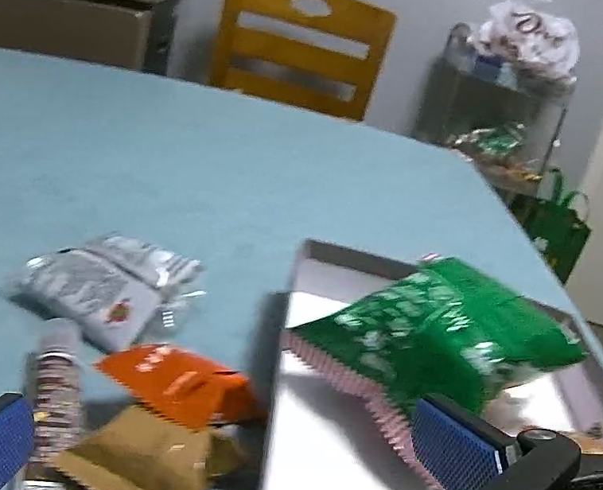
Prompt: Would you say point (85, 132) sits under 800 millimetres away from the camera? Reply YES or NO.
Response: YES.

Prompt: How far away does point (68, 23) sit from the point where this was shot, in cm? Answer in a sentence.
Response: The range from the camera to point (68, 23) is 116.6 centimetres.

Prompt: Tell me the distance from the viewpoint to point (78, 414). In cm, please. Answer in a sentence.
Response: Point (78, 414) is at a depth of 21.4 centimetres.

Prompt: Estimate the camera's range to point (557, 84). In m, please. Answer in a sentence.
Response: Point (557, 84) sits 1.334 metres from the camera.

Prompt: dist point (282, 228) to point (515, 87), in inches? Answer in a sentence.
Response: Taking depth into account, point (282, 228) and point (515, 87) are 44.2 inches apart.

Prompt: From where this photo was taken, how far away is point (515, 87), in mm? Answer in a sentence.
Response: Point (515, 87) is at a depth of 1359 millimetres.

